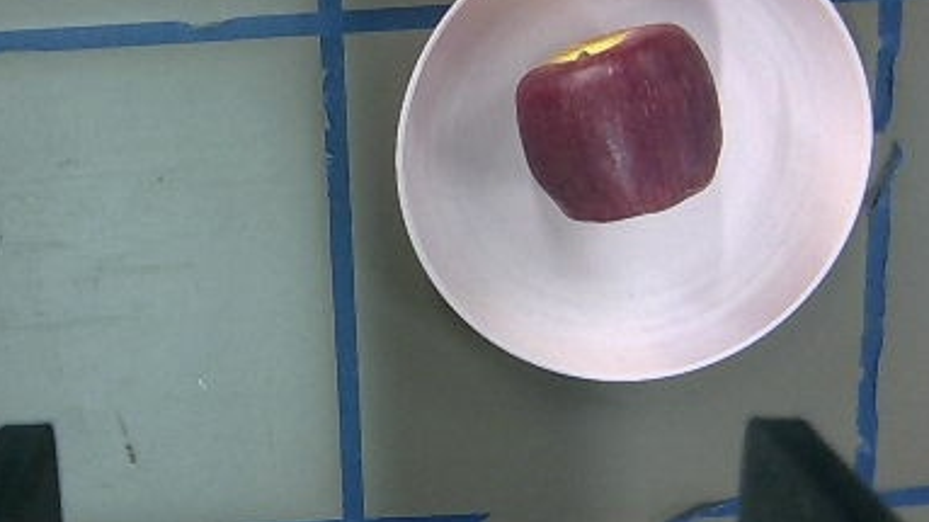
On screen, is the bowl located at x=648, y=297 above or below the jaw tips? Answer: The bowl located at x=648, y=297 appears above the jaw tips in the frame.
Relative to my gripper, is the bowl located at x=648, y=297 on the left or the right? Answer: Right.
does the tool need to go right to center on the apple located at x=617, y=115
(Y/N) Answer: Y
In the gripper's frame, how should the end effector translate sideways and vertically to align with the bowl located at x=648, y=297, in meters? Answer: Move 0.129 meters to the right and 0.087 meters down.
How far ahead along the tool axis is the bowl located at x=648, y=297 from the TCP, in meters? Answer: 0.338 meters or so.
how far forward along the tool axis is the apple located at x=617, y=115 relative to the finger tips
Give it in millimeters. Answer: Looks like 260 millimeters.
